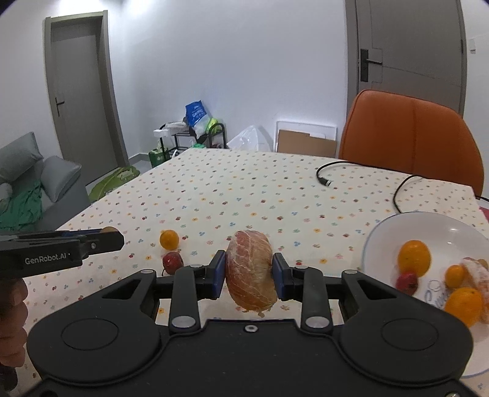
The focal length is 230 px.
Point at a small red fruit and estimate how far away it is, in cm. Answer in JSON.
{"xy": [406, 282], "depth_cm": 16.1}
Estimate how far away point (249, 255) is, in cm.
13.0
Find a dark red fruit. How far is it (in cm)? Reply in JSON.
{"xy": [172, 262], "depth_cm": 21.3}
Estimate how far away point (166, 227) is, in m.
0.296
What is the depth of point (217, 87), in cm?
172.8
